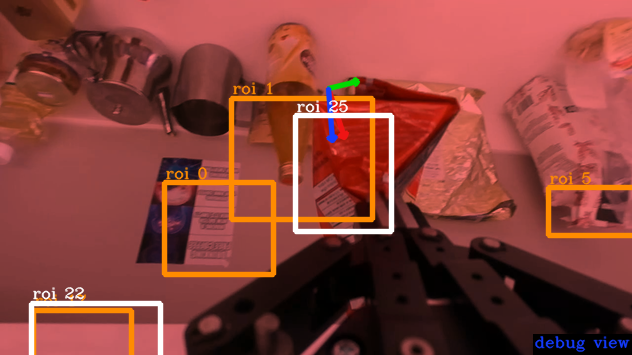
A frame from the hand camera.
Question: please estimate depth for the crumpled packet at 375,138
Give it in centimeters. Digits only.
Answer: 16

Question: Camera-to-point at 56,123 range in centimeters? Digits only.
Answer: 61

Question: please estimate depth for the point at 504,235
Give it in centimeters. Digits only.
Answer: 65

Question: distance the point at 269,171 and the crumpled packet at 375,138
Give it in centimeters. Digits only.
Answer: 49

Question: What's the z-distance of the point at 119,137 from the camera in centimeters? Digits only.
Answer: 62

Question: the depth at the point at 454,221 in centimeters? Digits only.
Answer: 65

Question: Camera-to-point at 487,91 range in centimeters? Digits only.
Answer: 73

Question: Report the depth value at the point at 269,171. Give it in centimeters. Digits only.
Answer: 64

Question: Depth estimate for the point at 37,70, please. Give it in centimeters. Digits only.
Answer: 53

